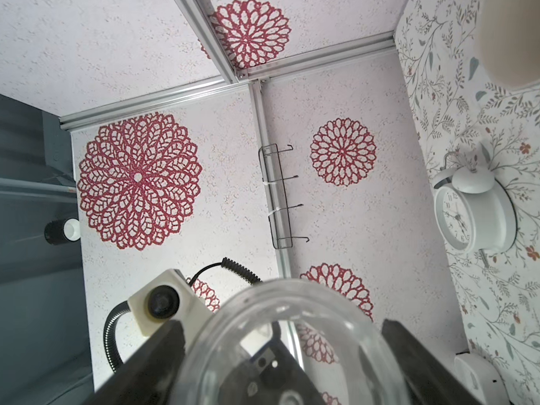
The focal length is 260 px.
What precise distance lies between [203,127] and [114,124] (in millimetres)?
281

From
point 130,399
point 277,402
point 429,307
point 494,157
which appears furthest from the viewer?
point 429,307

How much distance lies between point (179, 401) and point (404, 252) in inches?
25.73

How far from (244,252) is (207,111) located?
38.7 centimetres

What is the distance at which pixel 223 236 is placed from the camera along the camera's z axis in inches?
27.77

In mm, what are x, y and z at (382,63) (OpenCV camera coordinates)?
(302, -350, 656)

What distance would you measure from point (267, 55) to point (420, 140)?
0.422 metres

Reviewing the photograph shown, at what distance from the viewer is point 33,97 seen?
26.42 inches

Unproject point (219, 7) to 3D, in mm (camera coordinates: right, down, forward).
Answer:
(-98, -357, 490)

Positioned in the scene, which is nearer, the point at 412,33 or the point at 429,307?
the point at 412,33

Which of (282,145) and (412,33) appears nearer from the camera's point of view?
(412,33)

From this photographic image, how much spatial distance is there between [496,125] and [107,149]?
35.91 inches

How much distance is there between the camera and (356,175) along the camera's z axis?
2.137 ft

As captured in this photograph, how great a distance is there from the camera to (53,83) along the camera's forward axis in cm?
63.1

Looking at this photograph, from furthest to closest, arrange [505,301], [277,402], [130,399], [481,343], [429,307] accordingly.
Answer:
[429,307] > [481,343] > [505,301] > [277,402] > [130,399]

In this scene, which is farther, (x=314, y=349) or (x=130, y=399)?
(x=314, y=349)

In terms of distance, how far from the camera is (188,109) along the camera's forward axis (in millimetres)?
744

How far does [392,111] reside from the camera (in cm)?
64.5

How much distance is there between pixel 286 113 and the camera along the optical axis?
0.692 m

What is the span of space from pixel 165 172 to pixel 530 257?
2.557ft

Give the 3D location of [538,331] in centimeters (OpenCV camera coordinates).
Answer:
(36.0, 16.2, 33.4)

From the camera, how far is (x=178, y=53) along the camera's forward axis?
0.593 metres

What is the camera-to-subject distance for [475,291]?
1.504 ft
